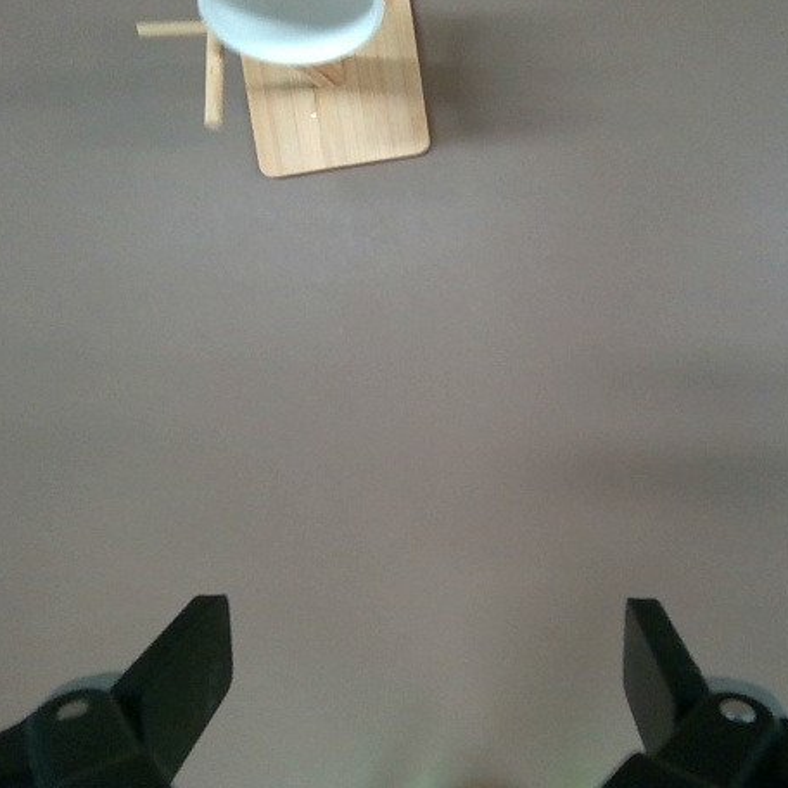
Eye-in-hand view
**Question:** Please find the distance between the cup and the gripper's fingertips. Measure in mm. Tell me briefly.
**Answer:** Distance from the fingertips to the cup: 325 mm.

